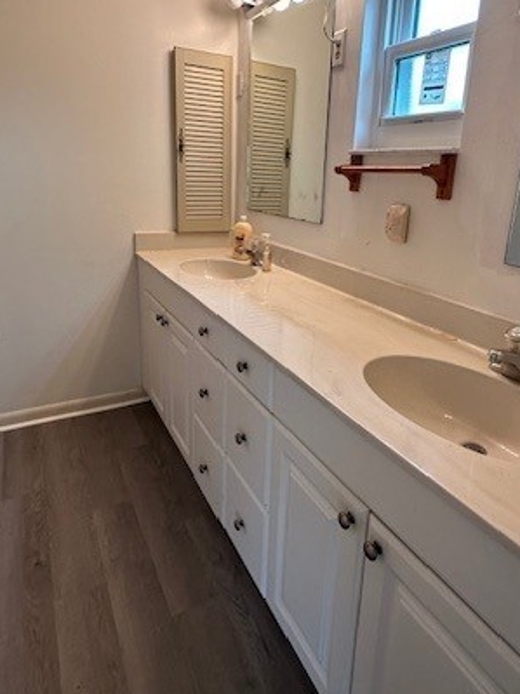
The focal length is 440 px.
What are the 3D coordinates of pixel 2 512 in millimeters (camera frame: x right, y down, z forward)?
(-899, 561, 1724)

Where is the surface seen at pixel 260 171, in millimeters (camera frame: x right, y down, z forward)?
(6, -829, 1976)

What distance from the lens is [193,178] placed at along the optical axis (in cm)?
210

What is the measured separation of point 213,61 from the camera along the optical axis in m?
1.95

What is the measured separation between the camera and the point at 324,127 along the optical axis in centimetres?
150

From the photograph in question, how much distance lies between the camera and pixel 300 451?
1.00m

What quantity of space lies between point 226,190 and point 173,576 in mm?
1665

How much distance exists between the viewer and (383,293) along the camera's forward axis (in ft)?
4.44

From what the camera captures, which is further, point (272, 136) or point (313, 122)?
point (272, 136)

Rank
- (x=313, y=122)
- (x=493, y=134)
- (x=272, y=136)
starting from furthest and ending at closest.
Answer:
(x=272, y=136), (x=313, y=122), (x=493, y=134)

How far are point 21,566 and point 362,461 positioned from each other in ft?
4.07

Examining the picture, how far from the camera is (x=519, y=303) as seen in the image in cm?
100

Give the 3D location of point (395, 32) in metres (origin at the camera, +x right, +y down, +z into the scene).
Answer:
(0.43, -0.99, 1.24)

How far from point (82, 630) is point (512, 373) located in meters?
1.28

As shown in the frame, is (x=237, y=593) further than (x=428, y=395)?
Yes

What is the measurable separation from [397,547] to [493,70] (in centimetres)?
104

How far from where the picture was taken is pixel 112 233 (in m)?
2.09

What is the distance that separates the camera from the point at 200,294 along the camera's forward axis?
4.85 ft

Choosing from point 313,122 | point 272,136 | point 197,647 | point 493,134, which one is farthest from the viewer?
point 272,136

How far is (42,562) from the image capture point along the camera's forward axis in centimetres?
152

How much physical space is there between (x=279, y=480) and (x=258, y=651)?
0.49m

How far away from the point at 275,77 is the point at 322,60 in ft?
1.19

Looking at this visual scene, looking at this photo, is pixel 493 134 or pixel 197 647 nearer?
pixel 493 134
